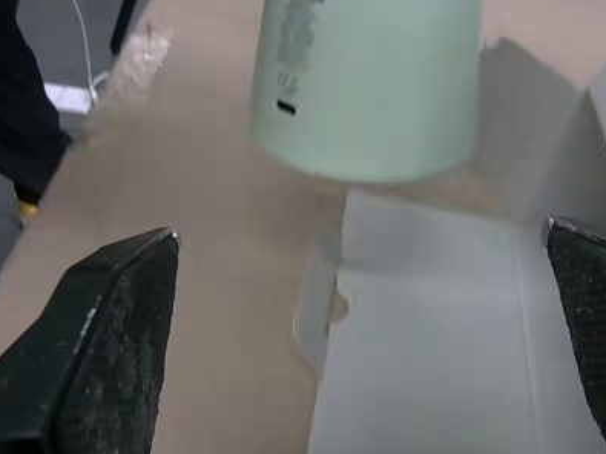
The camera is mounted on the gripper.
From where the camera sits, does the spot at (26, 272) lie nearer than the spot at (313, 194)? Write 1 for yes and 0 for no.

1

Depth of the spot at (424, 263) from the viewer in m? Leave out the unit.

0.272

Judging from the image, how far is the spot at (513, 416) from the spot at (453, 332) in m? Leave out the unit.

0.039

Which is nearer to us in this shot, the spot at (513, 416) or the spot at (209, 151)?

spot at (513, 416)

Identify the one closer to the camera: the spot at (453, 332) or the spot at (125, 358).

spot at (125, 358)

